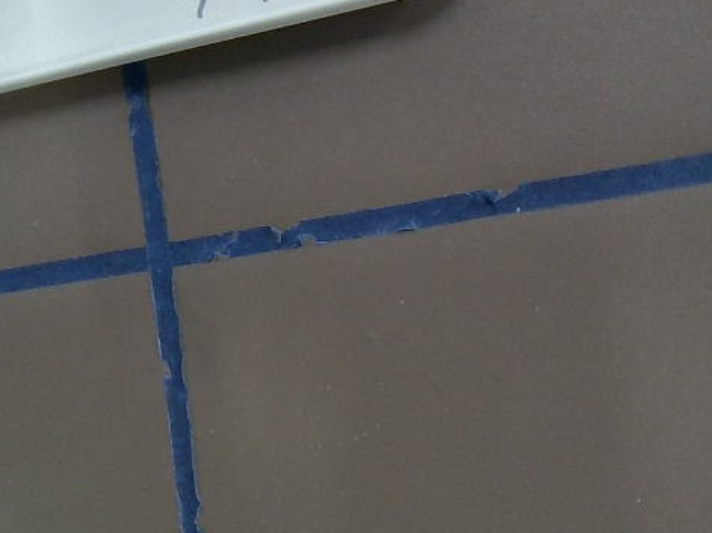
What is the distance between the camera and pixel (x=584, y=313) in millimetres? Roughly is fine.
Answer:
237
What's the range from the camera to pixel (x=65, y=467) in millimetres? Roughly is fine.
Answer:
285
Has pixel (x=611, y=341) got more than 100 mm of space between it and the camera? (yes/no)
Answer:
Yes.
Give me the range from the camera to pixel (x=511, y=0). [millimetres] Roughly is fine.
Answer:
244
